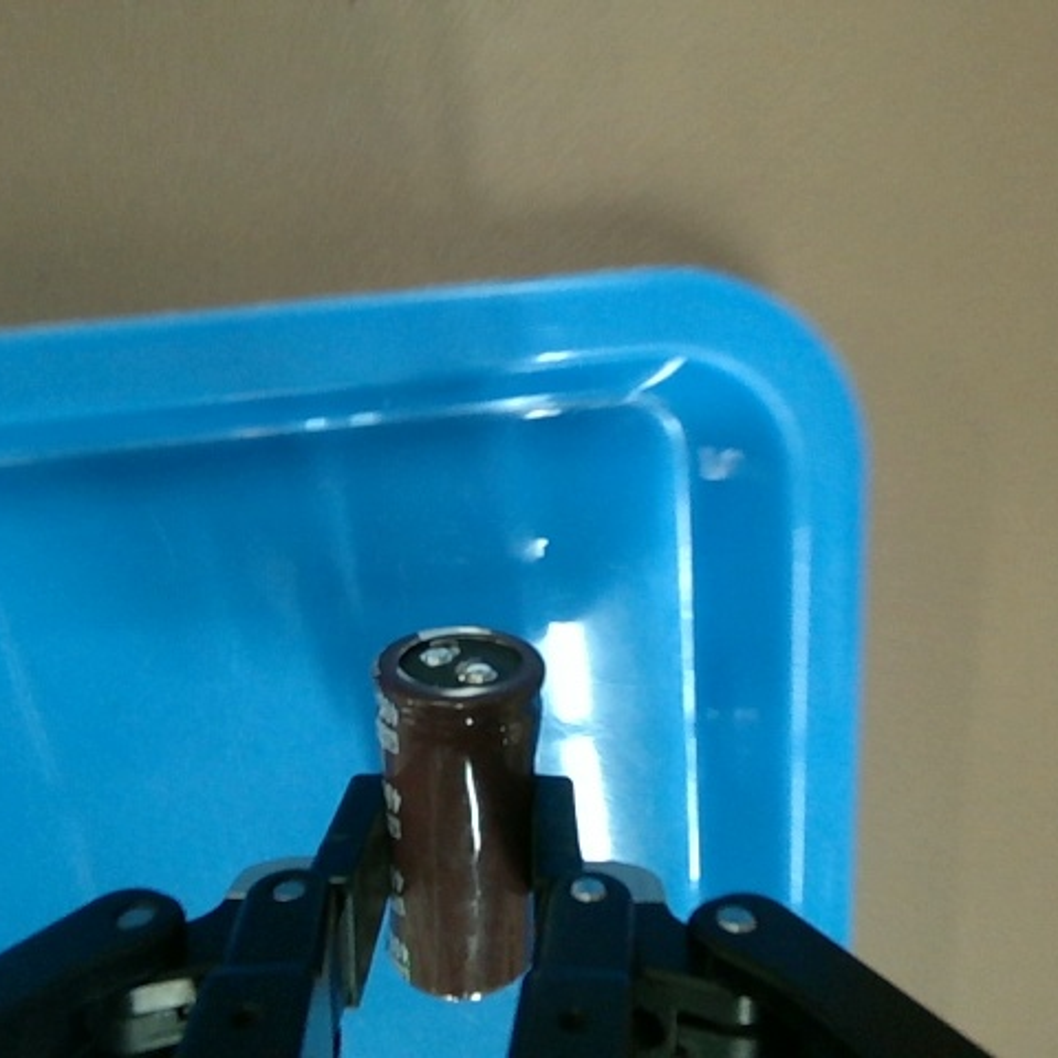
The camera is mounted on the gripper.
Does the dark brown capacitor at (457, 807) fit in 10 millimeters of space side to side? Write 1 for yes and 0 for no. 0
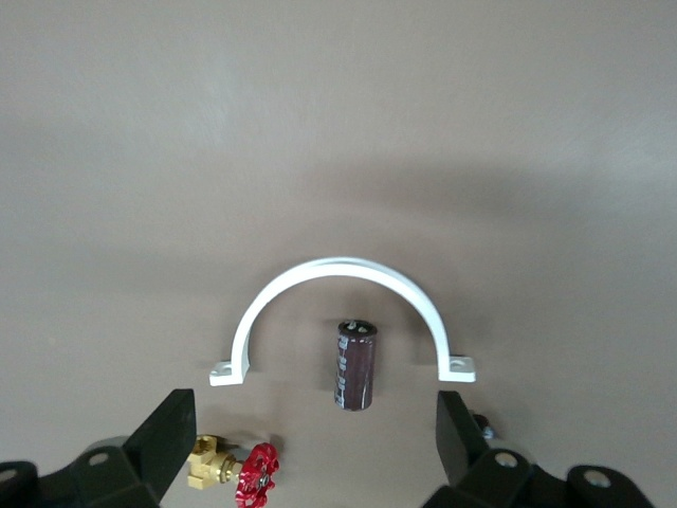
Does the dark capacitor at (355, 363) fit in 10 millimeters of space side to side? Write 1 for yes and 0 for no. 0
